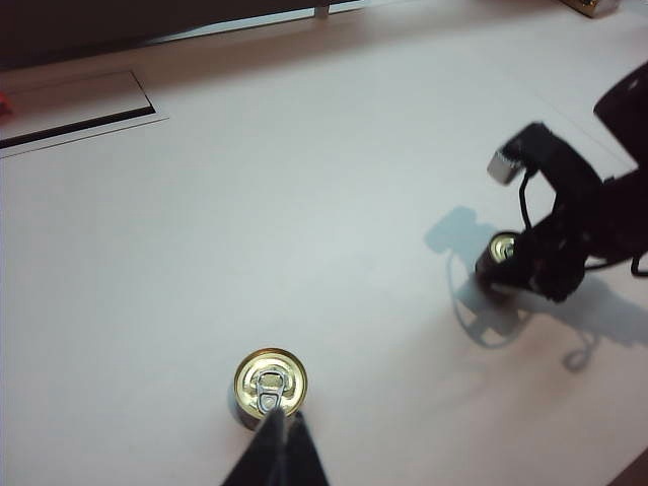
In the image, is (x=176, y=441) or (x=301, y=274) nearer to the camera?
(x=176, y=441)

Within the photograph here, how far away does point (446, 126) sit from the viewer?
0.622 meters

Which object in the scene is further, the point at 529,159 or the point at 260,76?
the point at 260,76

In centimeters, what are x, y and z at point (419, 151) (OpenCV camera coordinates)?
(12.1, -11.6, 58.2)

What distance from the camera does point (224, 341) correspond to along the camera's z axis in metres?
0.398

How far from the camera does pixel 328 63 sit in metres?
0.679

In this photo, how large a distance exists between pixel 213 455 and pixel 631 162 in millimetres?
629

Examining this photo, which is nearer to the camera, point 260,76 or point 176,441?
point 176,441

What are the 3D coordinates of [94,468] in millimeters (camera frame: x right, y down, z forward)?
(-162, 159, 330)

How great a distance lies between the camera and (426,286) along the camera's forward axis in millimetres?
457

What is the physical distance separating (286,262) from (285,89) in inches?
11.22

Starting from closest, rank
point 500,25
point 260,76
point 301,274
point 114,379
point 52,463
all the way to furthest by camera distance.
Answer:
1. point 52,463
2. point 114,379
3. point 301,274
4. point 260,76
5. point 500,25

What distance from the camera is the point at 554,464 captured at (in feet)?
1.200

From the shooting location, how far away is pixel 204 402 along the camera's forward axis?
36.5 centimetres

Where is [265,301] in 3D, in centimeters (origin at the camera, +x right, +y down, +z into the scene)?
(-5.4, 5.4, 42.5)

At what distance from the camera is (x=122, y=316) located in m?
0.402

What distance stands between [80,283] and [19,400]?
0.346 feet

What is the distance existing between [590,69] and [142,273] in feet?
2.513

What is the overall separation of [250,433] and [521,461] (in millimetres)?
215

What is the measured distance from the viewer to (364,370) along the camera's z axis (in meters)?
0.396

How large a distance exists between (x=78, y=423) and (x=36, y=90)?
1.377 feet

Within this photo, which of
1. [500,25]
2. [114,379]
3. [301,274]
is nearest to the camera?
[114,379]

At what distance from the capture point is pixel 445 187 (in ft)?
1.797
